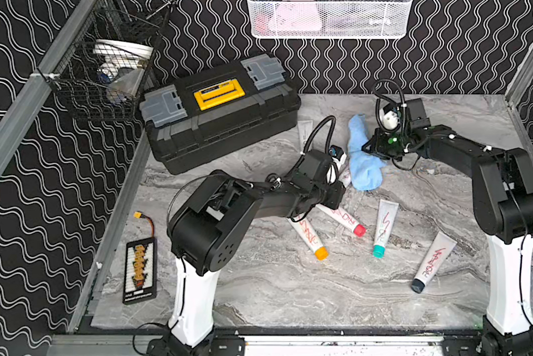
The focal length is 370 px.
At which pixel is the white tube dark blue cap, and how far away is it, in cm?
(443, 244), 91.0 cm
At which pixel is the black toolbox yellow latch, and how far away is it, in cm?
(215, 114), 96.3 cm
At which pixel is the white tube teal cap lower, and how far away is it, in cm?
(387, 210), 96.2 cm
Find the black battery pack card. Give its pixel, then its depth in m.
(141, 286), 0.839 m
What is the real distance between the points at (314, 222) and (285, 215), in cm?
25.4
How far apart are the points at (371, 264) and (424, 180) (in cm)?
28.9
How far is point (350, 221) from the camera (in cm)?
92.2
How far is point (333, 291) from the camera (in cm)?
84.5
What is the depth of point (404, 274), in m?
0.87
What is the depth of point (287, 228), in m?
0.94
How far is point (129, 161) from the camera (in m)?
1.10
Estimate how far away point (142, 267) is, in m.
0.86
